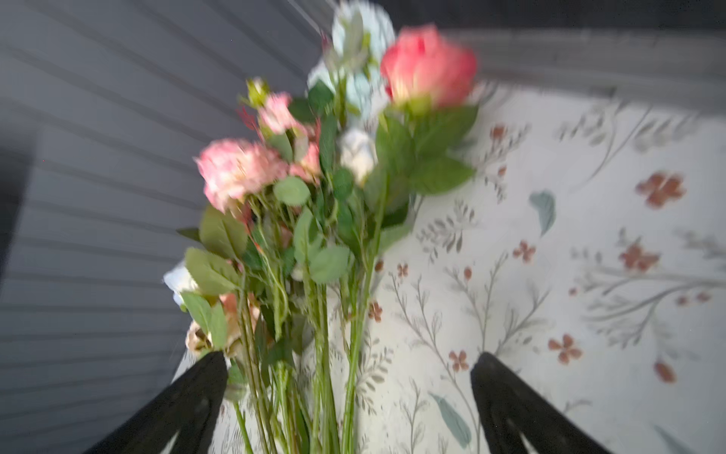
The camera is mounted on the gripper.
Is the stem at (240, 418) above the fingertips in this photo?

no

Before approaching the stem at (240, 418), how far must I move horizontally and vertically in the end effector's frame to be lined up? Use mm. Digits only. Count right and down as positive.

(-114, 210)

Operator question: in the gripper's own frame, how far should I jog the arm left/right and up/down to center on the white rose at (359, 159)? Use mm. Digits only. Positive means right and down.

(11, -31)

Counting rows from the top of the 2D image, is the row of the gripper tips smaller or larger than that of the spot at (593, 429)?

smaller

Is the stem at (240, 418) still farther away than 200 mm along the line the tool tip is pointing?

no

